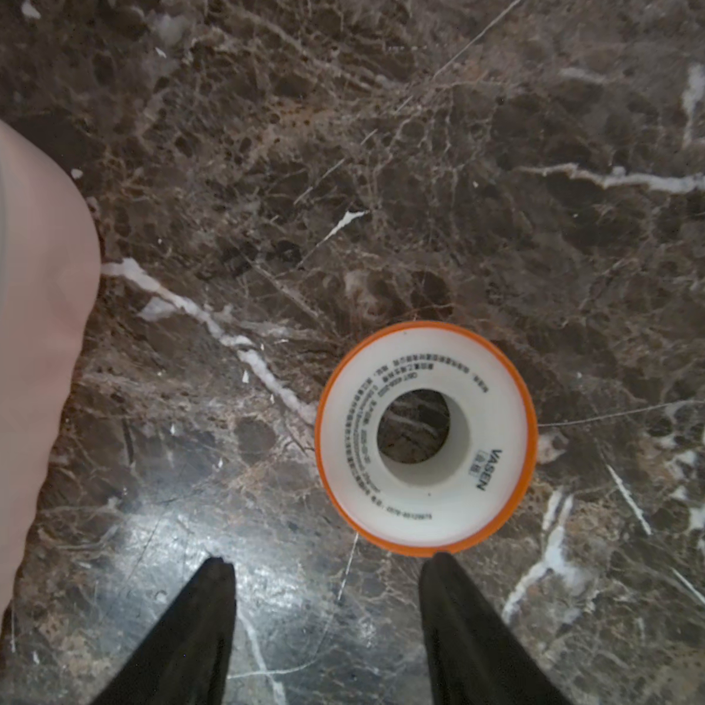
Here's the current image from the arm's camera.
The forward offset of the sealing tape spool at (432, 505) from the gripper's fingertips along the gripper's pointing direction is 3.3 cm.
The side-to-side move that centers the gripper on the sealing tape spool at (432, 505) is 3.4 cm to the right.
